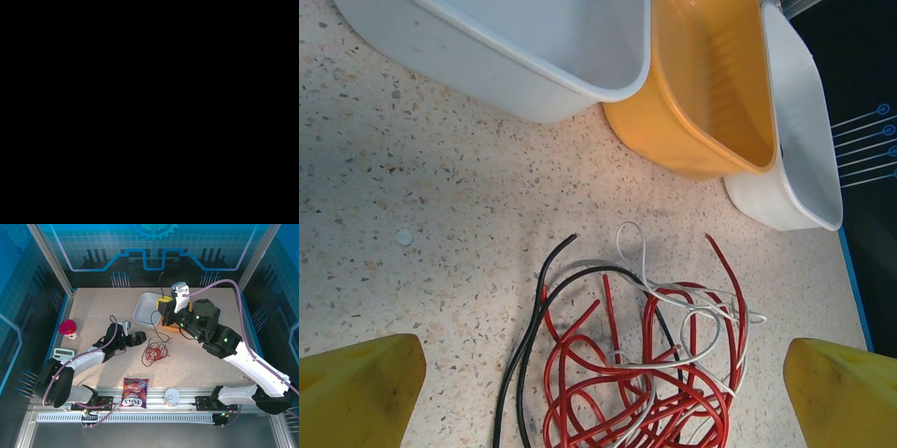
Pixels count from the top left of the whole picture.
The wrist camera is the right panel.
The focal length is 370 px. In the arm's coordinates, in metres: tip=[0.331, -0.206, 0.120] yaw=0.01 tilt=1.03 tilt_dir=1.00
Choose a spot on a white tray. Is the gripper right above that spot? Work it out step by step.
White tray: pixel (534, 56)
Where the gripper would land: (449, 349)
Gap right in the picture ≈ -0.006 m (measured in the arm's xy plane; from this camera angle, the point appears right of the landing spot)
Gap up in the picture ≈ 0.120 m
Picture right, in the arm's axes = (cos(yaw), sin(yaw)) = (cos(0.01), sin(0.01)) = (1.000, 0.010)
Picture up, in the arm's axes = (-sin(yaw), cos(yaw)) = (-0.010, 1.000)
Move = gap right · picture right + gap up · picture up = -0.006 · (1.000, 0.010) + 0.120 · (-0.010, 1.000) = (-0.007, 0.120) m
New position = tip + move = (0.331, -0.206) + (-0.007, 0.120) = (0.324, -0.086) m
Distance to move = √((-0.007)² + 0.120²) = 0.120 m
Lined up (within 0.02 m)? 0.120 ≥ 0.02, so no
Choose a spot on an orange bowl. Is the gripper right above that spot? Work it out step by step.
Orange bowl: pixel (710, 94)
Where the gripper would land: (449, 349)
Gap right in the picture ≈ 0.222 m
Gap up in the picture ≈ 0.249 m
Picture right, in the arm's axes = (cos(yaw), sin(yaw)) = (cos(0.01), sin(0.01)) = (1.000, 0.010)
Picture up, in the arm's axes = (-sin(yaw), cos(yaw)) = (-0.010, 1.000)
Move = gap right · picture right + gap up · picture up = 0.222 · (1.000, 0.010) + 0.249 · (-0.010, 1.000) = (0.220, 0.251) m
New position = tip + move = (0.331, -0.206) + (0.220, 0.251) = (0.551, 0.045) m
Distance to move = √(0.220² + 0.251²) = 0.334 m
Lined up (within 0.02 m)? 0.334 ≥ 0.02, so no
